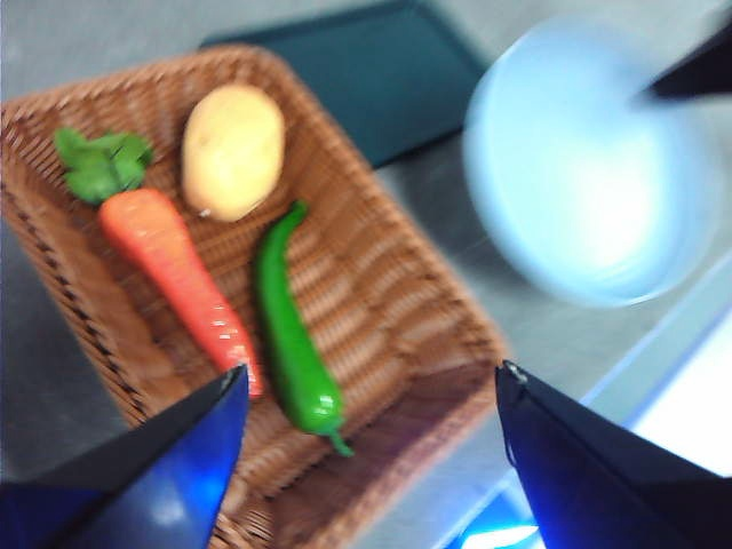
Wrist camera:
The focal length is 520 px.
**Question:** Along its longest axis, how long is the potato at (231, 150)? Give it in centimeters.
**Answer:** 9.2 centimeters

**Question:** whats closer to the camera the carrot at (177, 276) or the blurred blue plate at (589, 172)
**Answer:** the carrot

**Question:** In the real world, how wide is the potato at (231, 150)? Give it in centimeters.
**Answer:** 6.3 centimeters

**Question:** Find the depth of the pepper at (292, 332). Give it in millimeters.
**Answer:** 299 millimeters

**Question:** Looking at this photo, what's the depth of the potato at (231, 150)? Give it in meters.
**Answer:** 0.310 meters

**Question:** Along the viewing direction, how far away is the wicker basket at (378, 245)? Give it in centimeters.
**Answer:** 34.3 centimeters

